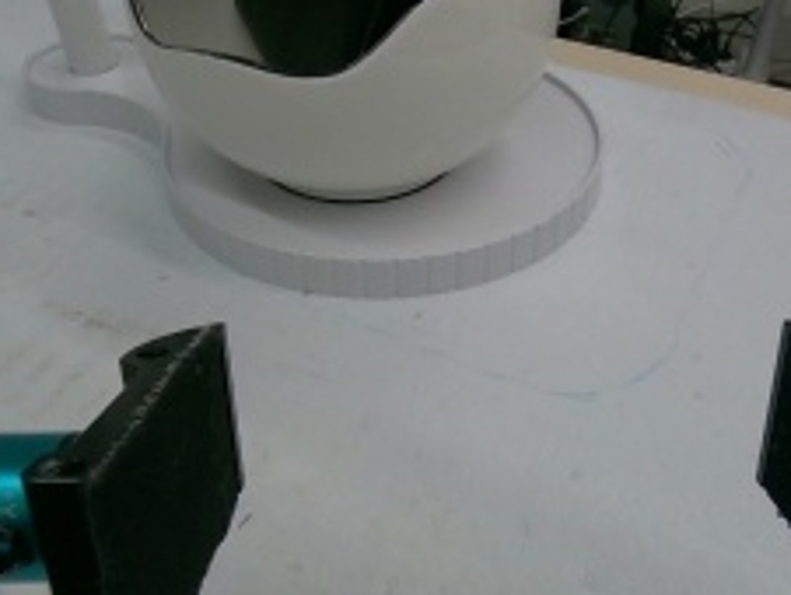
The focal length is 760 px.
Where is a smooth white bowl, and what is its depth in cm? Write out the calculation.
Location: (355, 134)
Opposite edges: (162, 96), (526, 96)
Span in pixels = 526 - 162 = 364 px
Actual span ≈ 11.0 cm
Distance from the camera = focal length · actual span / span in pixels = 760 · 11.0 / 364 = 23.0 cm
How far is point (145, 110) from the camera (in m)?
0.307
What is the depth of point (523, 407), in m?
0.214
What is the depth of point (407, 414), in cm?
21.2
